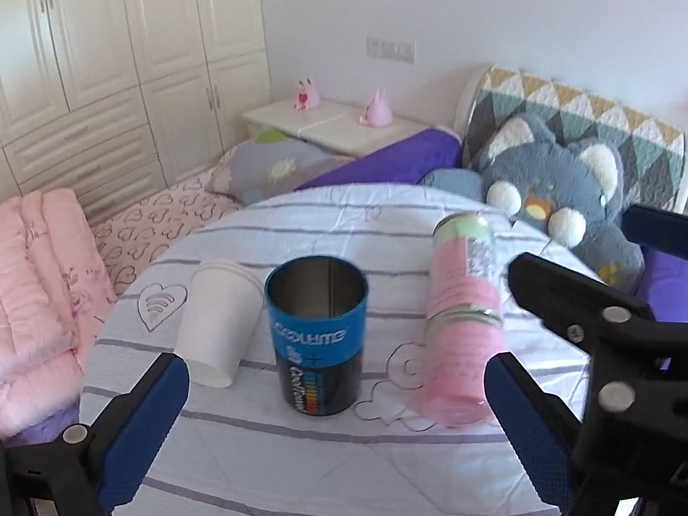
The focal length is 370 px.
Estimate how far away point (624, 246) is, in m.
0.612
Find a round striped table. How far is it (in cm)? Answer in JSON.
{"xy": [342, 484], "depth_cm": 21.4}
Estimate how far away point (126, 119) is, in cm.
157.1
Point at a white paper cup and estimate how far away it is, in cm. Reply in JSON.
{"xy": [215, 324], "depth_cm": 27.2}
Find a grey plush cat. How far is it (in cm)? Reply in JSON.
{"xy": [562, 193], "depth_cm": 73.4}
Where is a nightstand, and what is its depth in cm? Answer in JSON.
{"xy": [336, 128], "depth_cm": 142.0}
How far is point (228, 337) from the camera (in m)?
0.273
